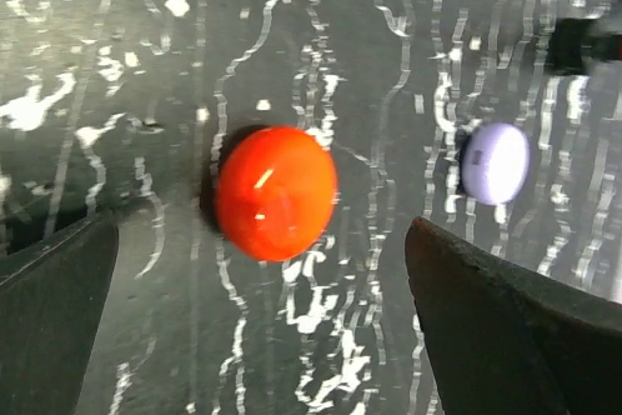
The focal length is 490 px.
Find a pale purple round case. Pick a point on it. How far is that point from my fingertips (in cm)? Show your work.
Where the fingertips would meet: pixel (257, 225), depth ~ 14.9 cm
Pale purple round case: pixel (495, 163), depth ~ 27.4 cm
Ahead = object depth - fingertip depth = 27.4 - 14.9 = 12.5 cm
Right of the fingertips ~ 13.2 cm
Down from the fingertips ~ -1.9 cm
Straight-line distance = sqrt(ahead**2 + right**2 + down**2) = sqrt(12.5**2 + 13.2**2 + (-1.9)**2) = 18.3 cm
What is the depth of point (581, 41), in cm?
32.6
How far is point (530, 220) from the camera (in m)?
0.37
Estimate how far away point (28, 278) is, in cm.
9.5
